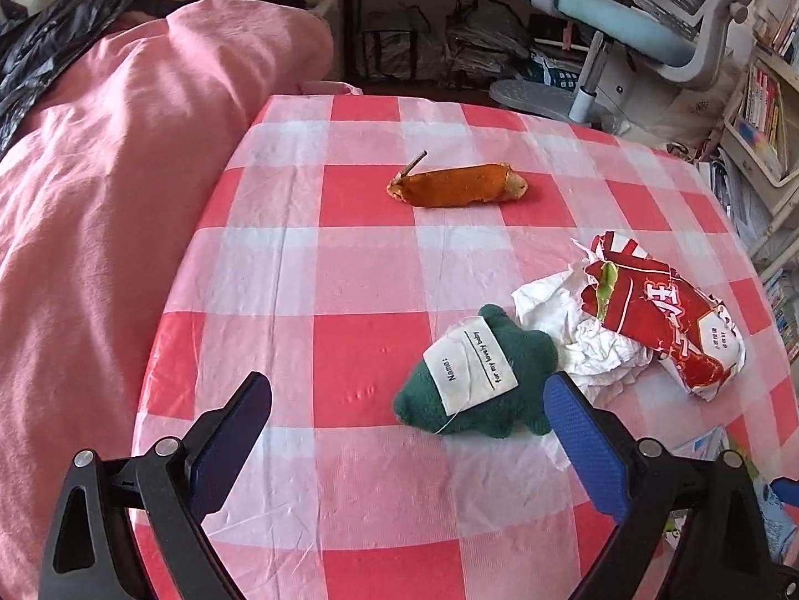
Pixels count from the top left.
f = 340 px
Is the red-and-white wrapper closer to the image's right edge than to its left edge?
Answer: yes
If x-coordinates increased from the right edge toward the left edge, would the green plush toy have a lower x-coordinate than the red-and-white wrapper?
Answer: no
